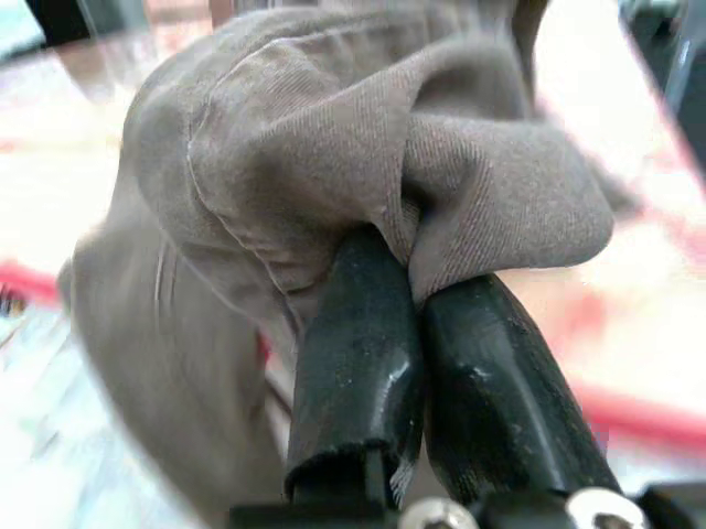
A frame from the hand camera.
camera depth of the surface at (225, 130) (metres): 0.08
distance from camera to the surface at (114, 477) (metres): 0.88
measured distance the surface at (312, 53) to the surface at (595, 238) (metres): 0.07
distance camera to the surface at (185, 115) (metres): 0.09
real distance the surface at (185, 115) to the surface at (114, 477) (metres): 1.03
